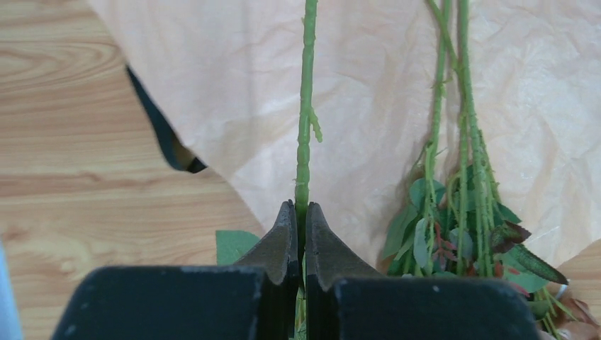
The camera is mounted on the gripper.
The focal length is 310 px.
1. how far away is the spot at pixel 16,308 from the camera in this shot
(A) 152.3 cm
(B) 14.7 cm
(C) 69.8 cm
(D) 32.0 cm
D
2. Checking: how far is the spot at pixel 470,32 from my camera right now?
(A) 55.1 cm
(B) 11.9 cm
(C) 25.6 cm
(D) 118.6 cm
C
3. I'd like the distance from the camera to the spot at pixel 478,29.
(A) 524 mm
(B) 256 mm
B
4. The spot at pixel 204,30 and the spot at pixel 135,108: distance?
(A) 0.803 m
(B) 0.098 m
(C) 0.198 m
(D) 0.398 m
B
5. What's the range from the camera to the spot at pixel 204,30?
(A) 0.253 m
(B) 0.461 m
A
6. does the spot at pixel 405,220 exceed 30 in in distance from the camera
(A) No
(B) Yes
A
